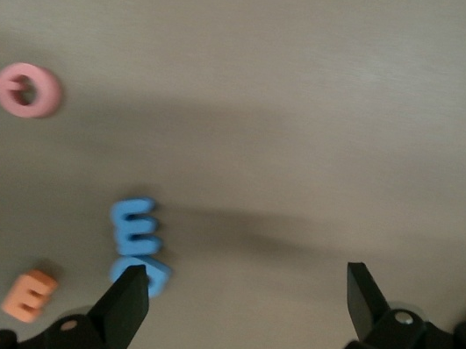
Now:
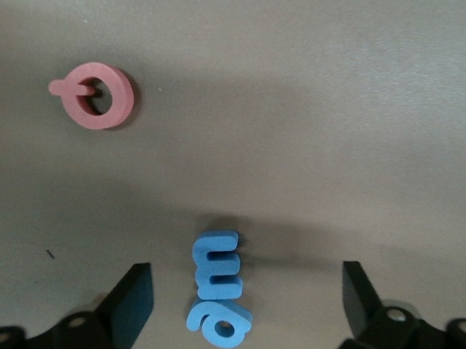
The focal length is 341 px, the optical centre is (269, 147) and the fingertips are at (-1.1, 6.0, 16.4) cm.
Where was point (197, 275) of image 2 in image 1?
[116, 234]
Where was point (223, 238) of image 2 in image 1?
[138, 203]
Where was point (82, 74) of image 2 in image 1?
[13, 72]
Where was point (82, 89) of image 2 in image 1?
[13, 84]
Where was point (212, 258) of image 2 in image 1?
[128, 219]
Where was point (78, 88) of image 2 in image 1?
[9, 84]
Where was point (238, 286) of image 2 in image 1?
[154, 243]
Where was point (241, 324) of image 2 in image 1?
[159, 277]
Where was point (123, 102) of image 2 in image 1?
[48, 95]
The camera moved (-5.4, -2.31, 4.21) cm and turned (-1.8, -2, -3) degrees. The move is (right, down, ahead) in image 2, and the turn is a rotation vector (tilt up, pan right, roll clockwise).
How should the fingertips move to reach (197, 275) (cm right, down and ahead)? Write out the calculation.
Same point in image 1: (116, 234)
Lens distortion: small
With the camera's turn undone = (116, 234) rotated by (1.8, 2, 3) degrees = (127, 214)
Disparity in x = 127 - 197 = -70 px
Pixels from centre = 127 - 269 = -142 px
Depth = (focal length * move right - pixels from centre * move ahead) / disparity = (341 * (-5.4) - (-142) * 4.21) / (-70) = (-1841.4 - (-597.82)) / (-70) = -1243.58 / (-70) = 17.8 cm
Right of the camera = (x - centre x) * depth / focal length = (197 - 269) * 17.8 / 341 = -3.8 cm
Down from the camera = (y - centre y) * depth / focal length = (275 - 147) * 17.8 / 341 = 6.7 cm
From the fingertips = (right, down, depth) - fingertips = (-3.8, 6.7, 17.8) - (-1.1, 6.0, 16.4) = (-2.7, 0.7, 1.4) cm
Between the fingers? maybe
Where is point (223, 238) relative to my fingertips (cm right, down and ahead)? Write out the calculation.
Same point in image 1: (138, 203)
Lens distortion: small
With the camera's turn undone = (138, 203) rotated by (1.8, 2, 3) degrees = (150, 185)
Disparity in x = 150 - 223 = -73 px
Pixels from centre = 150 - 269 = -119 px
Depth = (focal length * move right - pixels from centre * move ahead) / disparity = (341 * (-5.4) - (-119) * 4.21) / (-73) = (-1841.4 - (-500.99)) / (-73) = -1340.41 / (-73) = 18.4 cm
Right of the camera = (x - centre x) * depth / focal length = (223 - 269) * 18.4 / 341 = -2.5 cm
Down from the camera = (y - centre y) * depth / focal length = (238 - 147) * 18.4 / 341 = 4.9 cm
From the fingertips = (right, down, depth) - fingertips = (-2.5, 4.9, 18.4) - (-1.1, 6.0, 16.4) = (-1.4, -1.1, 2.0) cm
Between the fingers? no
